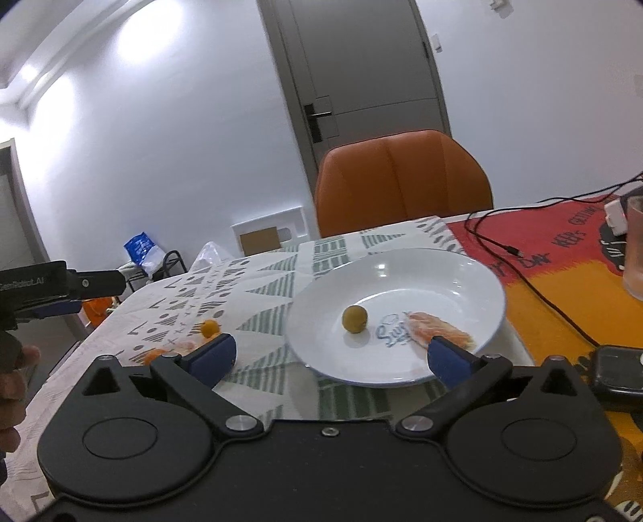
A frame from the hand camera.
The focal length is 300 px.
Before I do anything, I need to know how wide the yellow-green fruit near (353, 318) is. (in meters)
It's about 0.025 meters across.
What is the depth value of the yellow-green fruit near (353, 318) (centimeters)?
28.7 centimeters or so.
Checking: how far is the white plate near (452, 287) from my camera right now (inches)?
I'd estimate 11.7 inches.
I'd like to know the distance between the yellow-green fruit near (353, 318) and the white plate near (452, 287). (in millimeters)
Around 109 millimeters, point to point.
